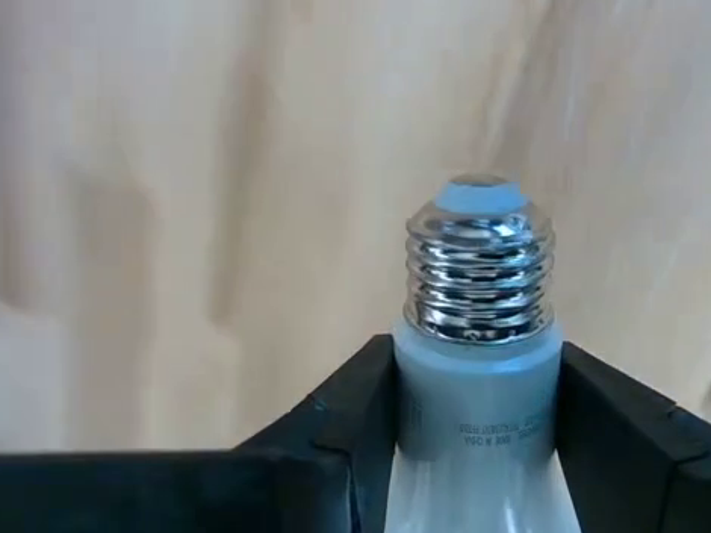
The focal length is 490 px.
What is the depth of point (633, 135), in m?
0.212
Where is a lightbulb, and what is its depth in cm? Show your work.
Pixel: (477, 492)
Edge pixels: (397, 360), (558, 360)
Size in the image = 558 - 397 = 161 px
Real size ~ 2.8 cm
Distance = focal length * real size / size in the image = 490 * 2.8 / 161 = 8.5 cm
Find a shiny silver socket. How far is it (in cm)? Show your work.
Pixel: (480, 255)
Edge pixels: (478, 214), (478, 344)
Size in the image = 344 - 214 = 130 px
Real size ~ 2.2 cm
Distance = focal length * real size / size in the image = 490 * 2.2 / 130 = 8.3 cm
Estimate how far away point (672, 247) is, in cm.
22.6
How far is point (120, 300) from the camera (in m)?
0.260
